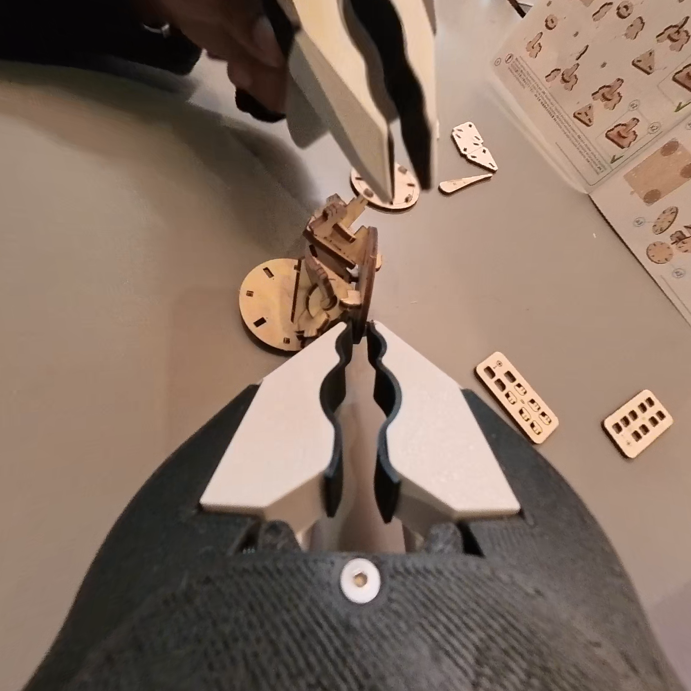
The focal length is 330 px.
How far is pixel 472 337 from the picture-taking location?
20.3 centimetres

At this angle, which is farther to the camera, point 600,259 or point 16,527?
point 600,259

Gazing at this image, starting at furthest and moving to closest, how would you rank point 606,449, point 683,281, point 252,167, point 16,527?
point 683,281, point 252,167, point 606,449, point 16,527

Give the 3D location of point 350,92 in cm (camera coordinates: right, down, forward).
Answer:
(0.2, -9.7, 12.9)

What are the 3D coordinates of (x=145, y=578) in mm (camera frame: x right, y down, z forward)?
(-32, 38, 54)

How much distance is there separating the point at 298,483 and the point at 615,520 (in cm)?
19.6

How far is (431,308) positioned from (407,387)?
12.4 cm

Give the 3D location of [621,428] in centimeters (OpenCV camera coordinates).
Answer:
(16.9, 5.1, 19.1)

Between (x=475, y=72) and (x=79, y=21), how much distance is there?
35.6cm

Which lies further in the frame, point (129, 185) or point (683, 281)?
point (683, 281)

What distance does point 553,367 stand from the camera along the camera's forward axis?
20.5cm

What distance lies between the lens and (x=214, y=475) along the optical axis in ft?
0.23

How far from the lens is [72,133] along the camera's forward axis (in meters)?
0.21

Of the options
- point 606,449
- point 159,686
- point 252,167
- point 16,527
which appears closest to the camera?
point 159,686

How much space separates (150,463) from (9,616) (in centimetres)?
5.7

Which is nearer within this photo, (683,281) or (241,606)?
(241,606)

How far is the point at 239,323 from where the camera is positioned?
0.579ft

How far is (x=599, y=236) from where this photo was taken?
0.917ft

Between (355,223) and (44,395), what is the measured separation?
0.19 metres

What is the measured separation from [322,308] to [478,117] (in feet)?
1.00

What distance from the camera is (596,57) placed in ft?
0.92

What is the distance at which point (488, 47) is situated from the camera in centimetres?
40.1

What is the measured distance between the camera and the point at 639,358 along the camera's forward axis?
0.22 meters
